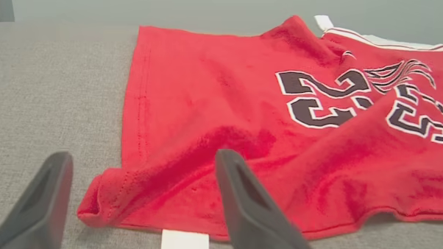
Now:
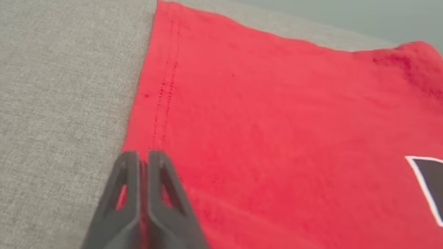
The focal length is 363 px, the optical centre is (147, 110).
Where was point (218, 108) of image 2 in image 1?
[163, 84]
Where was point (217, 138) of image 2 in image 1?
[162, 97]
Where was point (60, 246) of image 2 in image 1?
[86, 150]
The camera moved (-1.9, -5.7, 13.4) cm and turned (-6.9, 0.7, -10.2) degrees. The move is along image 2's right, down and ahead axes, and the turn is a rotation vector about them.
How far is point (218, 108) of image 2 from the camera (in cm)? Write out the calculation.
Same point in image 1: (163, 84)
Lens distortion: small
With the camera's turn undone = (163, 84) rotated by (6.9, -0.7, 10.2) degrees = (167, 43)
Disparity in y = 43 − 108 = -65 px
Pixels from centre = 43 − 110 = -67 px
Depth = (focal length × move down − pixels from centre × move ahead) ÷ disparity = (363 × (-5.7) − (-67) × 13.4) ÷ (-65) = (-2069.1 − (-897.8)) ÷ (-65) = -1171.3 ÷ (-65) = 18.0 cm
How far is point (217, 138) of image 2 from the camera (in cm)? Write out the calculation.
Same point in image 1: (162, 97)
Lens distortion: small
With the camera's turn undone = (162, 97) rotated by (6.9, -0.7, 10.2) degrees = (164, 56)
Disparity in y = 56 − 138 = -82 px
Pixels from centre = 56 − 110 = -54 px
Depth = (focal length × move down − pixels from centre × move ahead) ÷ disparity = (363 × (-5.7) − (-54) × 13.4) ÷ (-82) = (-2069.1 − (-723.6)) ÷ (-82) = -1345.5 ÷ (-82) = 16.4 cm
